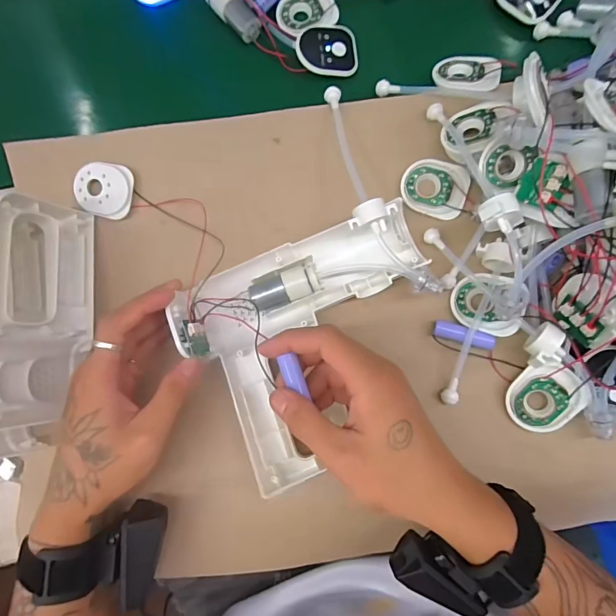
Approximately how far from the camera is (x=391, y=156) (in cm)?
37.9

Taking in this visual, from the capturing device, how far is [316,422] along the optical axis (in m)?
0.263

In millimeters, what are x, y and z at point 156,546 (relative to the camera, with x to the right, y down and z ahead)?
(-116, 183, 319)

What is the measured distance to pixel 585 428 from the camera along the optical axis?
325 millimetres

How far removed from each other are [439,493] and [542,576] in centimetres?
7.8

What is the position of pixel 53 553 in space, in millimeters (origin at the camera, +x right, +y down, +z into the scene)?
(-172, 166, 281)

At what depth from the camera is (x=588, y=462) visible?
0.326m

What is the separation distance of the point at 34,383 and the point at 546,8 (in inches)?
21.95

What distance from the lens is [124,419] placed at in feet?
0.963

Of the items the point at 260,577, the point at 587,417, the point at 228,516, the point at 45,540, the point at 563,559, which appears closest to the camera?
the point at 563,559

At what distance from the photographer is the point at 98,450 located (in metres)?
0.286

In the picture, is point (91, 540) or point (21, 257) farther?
point (21, 257)

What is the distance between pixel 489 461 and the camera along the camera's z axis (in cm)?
33.6

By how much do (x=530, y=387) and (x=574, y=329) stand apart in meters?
0.056

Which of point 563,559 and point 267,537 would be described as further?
point 267,537

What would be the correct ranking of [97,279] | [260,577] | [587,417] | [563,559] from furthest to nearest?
[260,577]
[97,279]
[587,417]
[563,559]

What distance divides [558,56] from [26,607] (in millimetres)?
598

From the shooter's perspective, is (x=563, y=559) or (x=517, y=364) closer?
(x=563, y=559)

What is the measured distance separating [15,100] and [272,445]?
121.4 centimetres

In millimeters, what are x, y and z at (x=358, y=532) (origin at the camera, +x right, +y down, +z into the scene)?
(43, 190, 353)

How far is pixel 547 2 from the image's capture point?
37.9cm

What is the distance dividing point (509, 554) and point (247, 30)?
1.565 feet

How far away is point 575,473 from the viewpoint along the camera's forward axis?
32.3 cm
